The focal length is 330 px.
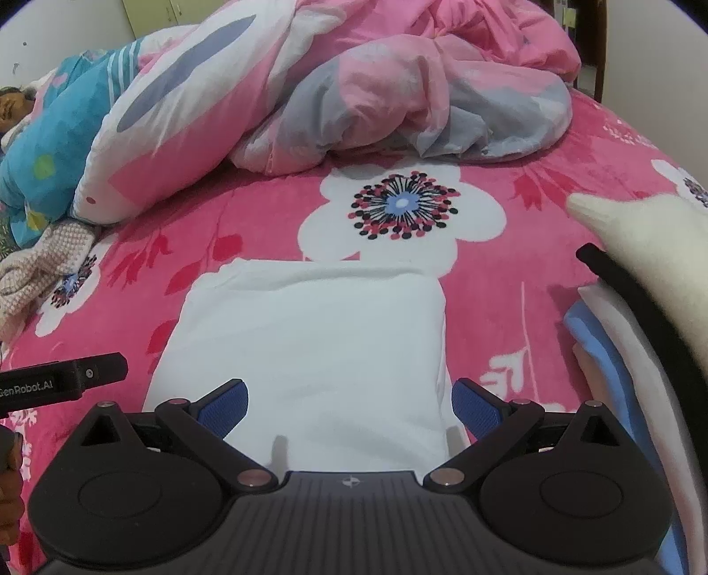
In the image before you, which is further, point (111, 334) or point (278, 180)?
point (278, 180)

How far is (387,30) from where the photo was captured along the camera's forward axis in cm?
41.3

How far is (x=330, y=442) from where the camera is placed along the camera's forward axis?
0.195 meters

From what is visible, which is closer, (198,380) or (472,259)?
(198,380)

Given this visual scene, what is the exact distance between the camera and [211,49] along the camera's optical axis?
0.331 meters

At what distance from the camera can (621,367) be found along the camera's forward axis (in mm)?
153

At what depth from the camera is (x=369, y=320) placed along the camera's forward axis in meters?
0.250

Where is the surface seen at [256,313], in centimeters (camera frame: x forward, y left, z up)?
(28.9, 8.3, -0.4)

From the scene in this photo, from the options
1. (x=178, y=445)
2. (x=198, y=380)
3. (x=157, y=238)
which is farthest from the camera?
(x=157, y=238)

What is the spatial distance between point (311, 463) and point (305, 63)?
0.483 m

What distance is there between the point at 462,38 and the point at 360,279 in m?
0.635

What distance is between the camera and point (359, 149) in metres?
0.449

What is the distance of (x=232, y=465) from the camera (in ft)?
0.205

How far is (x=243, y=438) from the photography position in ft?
0.695

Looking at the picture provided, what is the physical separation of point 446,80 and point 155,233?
19.24 inches

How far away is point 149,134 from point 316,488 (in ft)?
1.590

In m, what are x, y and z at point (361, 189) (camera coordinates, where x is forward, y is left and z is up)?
(0.409, -0.014, 0.153)

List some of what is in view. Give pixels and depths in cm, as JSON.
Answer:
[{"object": "folded white garment", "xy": [310, 350], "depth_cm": 24.8}]
